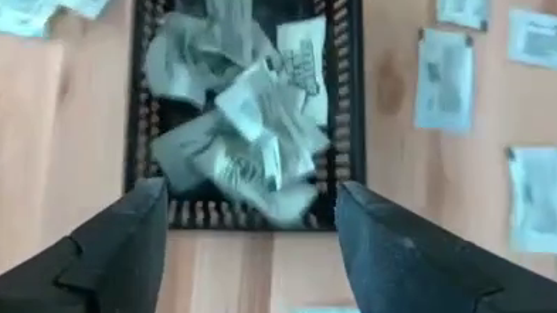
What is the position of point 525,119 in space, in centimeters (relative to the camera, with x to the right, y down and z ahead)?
(14.9, -2.3, 30.1)

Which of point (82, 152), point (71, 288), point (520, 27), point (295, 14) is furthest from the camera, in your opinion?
point (520, 27)

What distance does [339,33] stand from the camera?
9.66 inches

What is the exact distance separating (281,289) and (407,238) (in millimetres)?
193

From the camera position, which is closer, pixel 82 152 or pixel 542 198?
pixel 82 152

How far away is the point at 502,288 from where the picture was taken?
0.066 metres

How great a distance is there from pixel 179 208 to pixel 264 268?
0.063 m

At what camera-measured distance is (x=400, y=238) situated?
85 millimetres

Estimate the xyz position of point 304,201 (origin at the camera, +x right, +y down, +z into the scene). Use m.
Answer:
(0.012, 0.022, 0.232)

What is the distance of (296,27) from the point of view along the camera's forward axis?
10.57 inches

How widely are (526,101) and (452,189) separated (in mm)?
74

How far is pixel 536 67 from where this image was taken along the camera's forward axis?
30.6 centimetres

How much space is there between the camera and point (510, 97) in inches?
11.84

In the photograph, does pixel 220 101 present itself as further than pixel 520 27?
No

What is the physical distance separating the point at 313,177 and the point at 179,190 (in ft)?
0.239

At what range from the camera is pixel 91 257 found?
67 millimetres

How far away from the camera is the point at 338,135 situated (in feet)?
0.799

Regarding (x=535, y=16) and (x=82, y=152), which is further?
(x=535, y=16)

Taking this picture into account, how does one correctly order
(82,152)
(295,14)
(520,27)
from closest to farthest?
(82,152)
(295,14)
(520,27)

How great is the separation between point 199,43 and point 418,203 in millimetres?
158

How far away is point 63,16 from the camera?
25.4cm

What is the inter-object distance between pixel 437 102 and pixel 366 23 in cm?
6.5

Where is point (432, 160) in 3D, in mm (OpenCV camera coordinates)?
(91, 2, 288)
